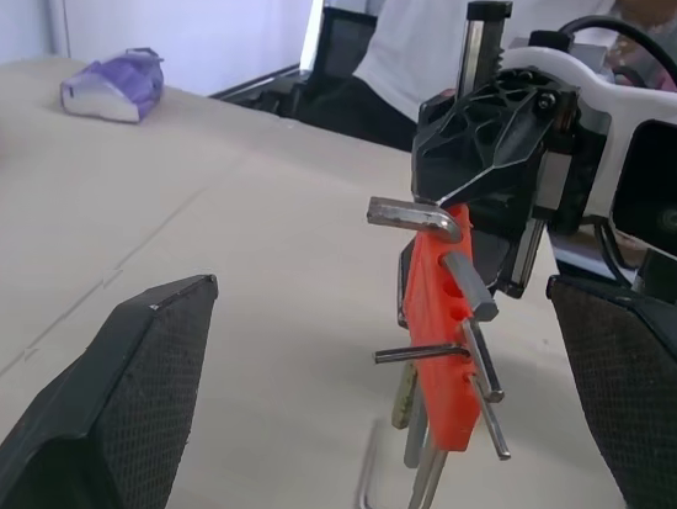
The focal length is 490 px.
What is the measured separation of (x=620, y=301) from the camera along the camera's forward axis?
7.8 cm

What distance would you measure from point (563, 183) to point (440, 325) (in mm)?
99

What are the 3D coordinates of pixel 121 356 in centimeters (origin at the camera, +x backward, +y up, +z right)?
(-6.6, -1.4, -2.9)

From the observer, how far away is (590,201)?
17.5 centimetres

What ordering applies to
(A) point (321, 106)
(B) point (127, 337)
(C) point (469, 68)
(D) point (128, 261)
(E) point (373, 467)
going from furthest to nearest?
(A) point (321, 106) > (D) point (128, 261) > (E) point (373, 467) > (C) point (469, 68) > (B) point (127, 337)

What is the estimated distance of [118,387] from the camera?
6.2 cm

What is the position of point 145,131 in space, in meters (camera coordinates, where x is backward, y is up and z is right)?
(-0.618, 0.157, -0.245)

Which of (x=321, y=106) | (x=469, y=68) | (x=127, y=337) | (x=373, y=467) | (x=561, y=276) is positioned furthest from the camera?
(x=321, y=106)

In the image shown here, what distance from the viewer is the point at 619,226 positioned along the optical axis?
16.8 cm

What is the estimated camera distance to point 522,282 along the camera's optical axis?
0.185 metres

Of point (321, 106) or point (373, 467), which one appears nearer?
point (373, 467)

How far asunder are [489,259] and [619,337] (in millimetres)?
101

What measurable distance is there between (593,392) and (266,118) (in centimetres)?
75.2

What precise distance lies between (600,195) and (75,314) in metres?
0.328

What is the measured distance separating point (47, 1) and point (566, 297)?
1258mm

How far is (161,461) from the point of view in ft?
0.238

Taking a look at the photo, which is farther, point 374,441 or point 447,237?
point 374,441

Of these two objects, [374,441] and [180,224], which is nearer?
[374,441]

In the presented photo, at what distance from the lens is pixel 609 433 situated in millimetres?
79

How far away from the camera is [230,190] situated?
1.742 feet

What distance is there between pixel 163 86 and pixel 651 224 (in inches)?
26.72

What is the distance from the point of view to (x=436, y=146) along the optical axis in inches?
4.85

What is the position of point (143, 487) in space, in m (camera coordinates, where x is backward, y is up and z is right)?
(-0.067, -0.032, -0.027)
